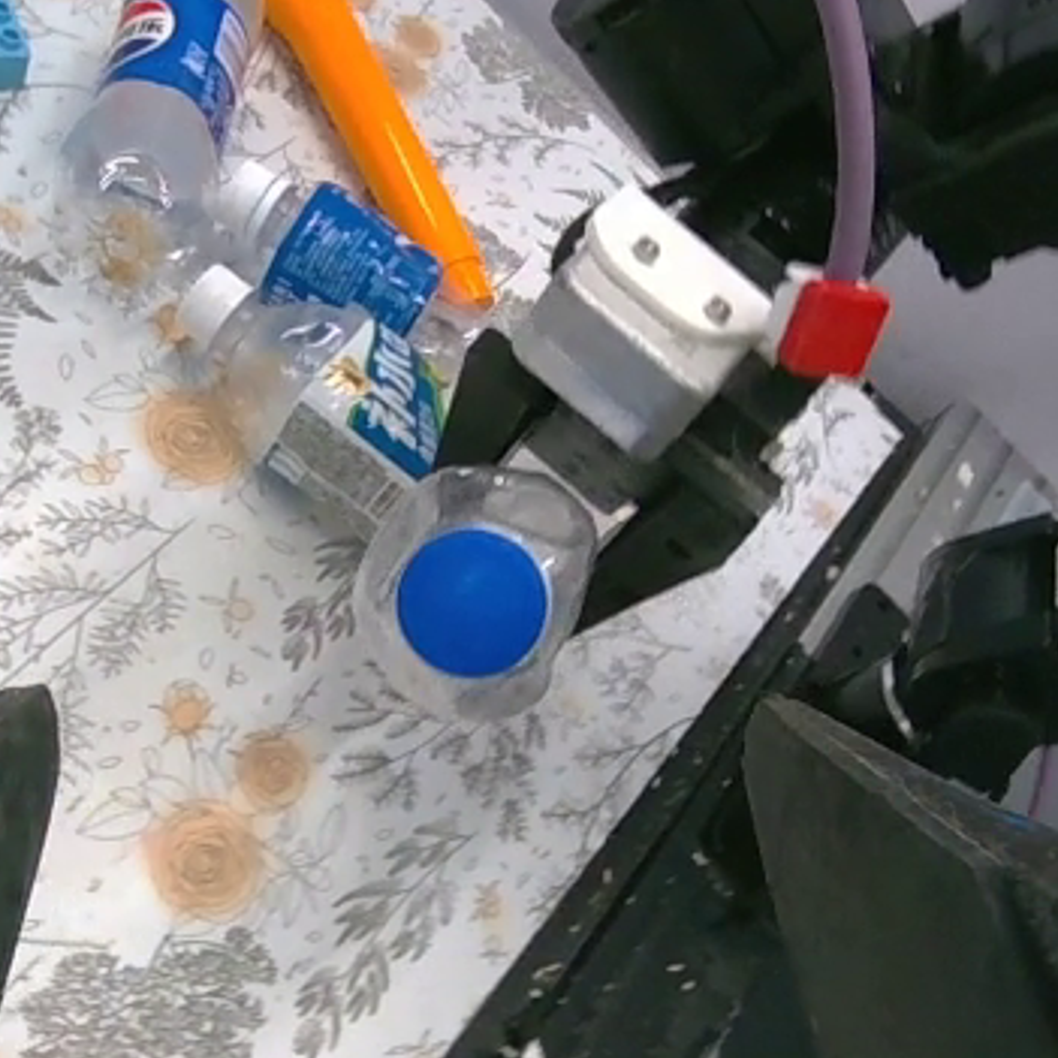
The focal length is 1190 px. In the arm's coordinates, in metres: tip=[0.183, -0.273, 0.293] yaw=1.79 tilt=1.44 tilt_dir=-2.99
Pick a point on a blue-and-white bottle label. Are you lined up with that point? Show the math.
Blue-and-white bottle label: at (179, 34)
Going straight down, the gripper lands at: (6, 1048)
Gap right in the picture ~ -0.012 m (measured in the arm's xy plane; from this camera angle, the point appears right of the landing spot)
Gap up in the picture ~ 0.387 m
Picture right, in the arm's axes = (cos(yaw), sin(yaw)) = (cos(1.79), sin(1.79)) = (-0.217, 0.976)
Picture up, in the arm's axes = (-sin(yaw), cos(yaw)) = (-0.976, -0.217)
Move = gap right * picture right + gap up * picture up = -0.012 * (-0.217, 0.976) + 0.387 * (-0.976, -0.217) = (-0.375, -0.096) m
New position = tip + move = (0.183, -0.273) + (-0.375, -0.096) = (-0.192, -0.369) m
Length of the move = sqrt((-0.375)**2 + (-0.096)**2) = 0.387 m
Lined up (within 0.02 m)? 0.387 >= 0.02, so no
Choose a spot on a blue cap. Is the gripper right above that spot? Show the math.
Blue cap: at (474, 592)
Going straight down, the gripper lands at: (6, 1048)
Gap right in the picture ~ 0.039 m
Gap up in the picture ~ 0.056 m
Picture right, in the arm's axes = (cos(yaw), sin(yaw)) = (cos(1.79), sin(1.79)) = (-0.217, 0.976)
Picture up, in the arm's axes = (-sin(yaw), cos(yaw)) = (-0.976, -0.217)
Move = gap right * picture right + gap up * picture up = 0.039 * (-0.217, 0.976) + 0.056 * (-0.976, -0.217) = (-0.063, 0.026) m
New position = tip + move = (0.183, -0.273) + (-0.063, 0.026) = (0.120, -0.247) m
Length of the move = sqrt((-0.063)**2 + 0.026**2) = 0.068 m
Lined up (within 0.02 m)? 0.068 >= 0.02, so no
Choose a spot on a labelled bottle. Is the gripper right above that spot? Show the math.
Labelled bottle: at (146, 146)
Going straight down, the gripper lands at: (6, 1048)
Gap right in the picture ~ -0.016 m (measured in the arm's xy plane; from this camera angle, the point appears right of the landing spot)
Gap up in the picture ~ 0.317 m
Picture right, in the arm's axes = (cos(yaw), sin(yaw)) = (cos(1.79), sin(1.79)) = (-0.217, 0.976)
Picture up, in the arm's axes = (-sin(yaw), cos(yaw)) = (-0.976, -0.217)
Move = gap right * picture right + gap up * picture up = -0.016 * (-0.217, 0.976) + 0.317 * (-0.976, -0.217) = (-0.306, -0.084) m
New position = tip + move = (0.183, -0.273) + (-0.306, -0.084) = (-0.123, -0.357) m
Length of the move = sqrt((-0.306)**2 + (-0.084)**2) = 0.317 m
Lined up (within 0.02 m)? 0.317 >= 0.02, so no
